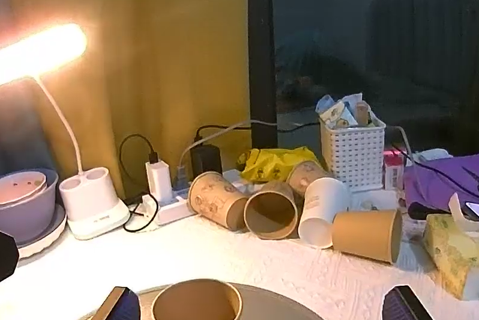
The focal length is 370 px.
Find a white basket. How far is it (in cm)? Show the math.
Location: (350, 150)
Opposite edges: (352, 127), (357, 190)
Size in the image = √((357 − 352)² + (190 − 127)²) = 63 px
True size ≈ 10.9 cm
Depth = focal length × true size ÷ size in the image = 370 × 10.9 ÷ 63 = 64.0 cm
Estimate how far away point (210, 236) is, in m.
0.530
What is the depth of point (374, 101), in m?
0.891
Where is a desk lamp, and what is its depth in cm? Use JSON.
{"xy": [93, 209], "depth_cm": 56.3}
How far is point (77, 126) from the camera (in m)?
0.532
